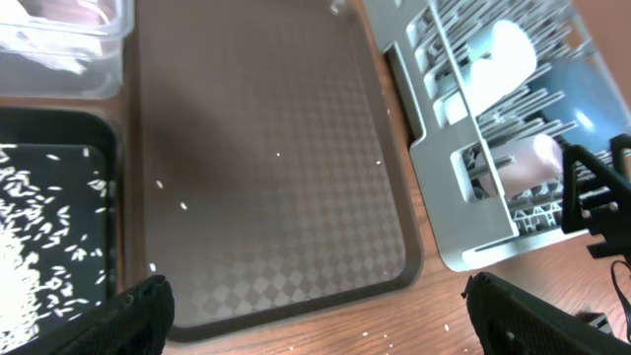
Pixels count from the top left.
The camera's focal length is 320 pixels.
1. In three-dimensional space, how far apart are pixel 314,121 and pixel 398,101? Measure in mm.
155
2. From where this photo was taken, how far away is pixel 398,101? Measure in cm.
46.4
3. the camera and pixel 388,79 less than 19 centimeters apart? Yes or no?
No.
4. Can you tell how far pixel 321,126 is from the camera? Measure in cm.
38.2
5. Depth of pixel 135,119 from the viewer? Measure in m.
0.284
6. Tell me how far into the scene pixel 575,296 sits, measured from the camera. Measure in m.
0.507
